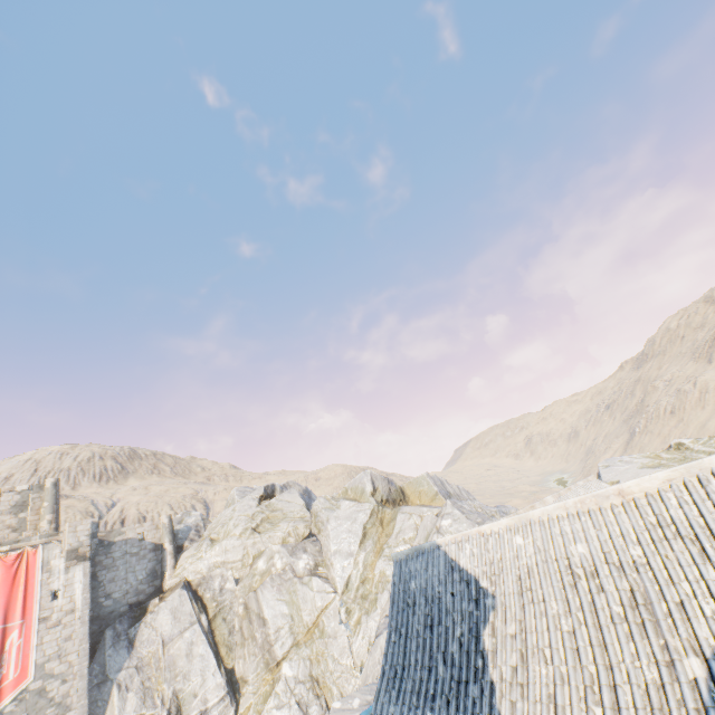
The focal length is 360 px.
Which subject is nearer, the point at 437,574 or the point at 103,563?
the point at 437,574

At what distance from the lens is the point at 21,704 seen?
21.4m

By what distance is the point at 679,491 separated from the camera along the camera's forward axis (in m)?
5.49

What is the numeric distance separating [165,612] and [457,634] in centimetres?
3132

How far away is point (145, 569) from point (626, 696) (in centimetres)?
3674

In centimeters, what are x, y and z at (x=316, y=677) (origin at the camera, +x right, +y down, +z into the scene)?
(-267, 2097, 2342)

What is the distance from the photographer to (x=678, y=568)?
4969mm

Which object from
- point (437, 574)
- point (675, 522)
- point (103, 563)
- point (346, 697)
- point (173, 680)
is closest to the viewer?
point (675, 522)

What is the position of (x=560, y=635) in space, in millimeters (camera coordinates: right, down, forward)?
(3168, 4338, 5586)

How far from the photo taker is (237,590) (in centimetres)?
3020

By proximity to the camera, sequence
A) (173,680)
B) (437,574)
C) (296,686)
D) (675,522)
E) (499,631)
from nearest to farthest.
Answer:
1. (675,522)
2. (499,631)
3. (437,574)
4. (296,686)
5. (173,680)

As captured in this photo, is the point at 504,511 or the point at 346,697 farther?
the point at 504,511

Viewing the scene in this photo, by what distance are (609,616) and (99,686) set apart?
1363 inches

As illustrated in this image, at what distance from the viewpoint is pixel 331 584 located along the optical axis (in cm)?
2680

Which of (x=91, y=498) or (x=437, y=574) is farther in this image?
(x=91, y=498)

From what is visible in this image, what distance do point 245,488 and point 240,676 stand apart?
889 inches

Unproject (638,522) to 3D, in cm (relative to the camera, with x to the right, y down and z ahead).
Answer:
(447, 262, 568)

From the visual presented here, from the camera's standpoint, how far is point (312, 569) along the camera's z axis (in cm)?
2853

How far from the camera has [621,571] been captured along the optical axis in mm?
5441

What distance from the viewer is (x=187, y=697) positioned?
971 inches

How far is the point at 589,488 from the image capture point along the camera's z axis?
11547 millimetres

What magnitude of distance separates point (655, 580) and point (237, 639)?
32.2m

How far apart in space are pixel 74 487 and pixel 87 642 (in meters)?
69.9
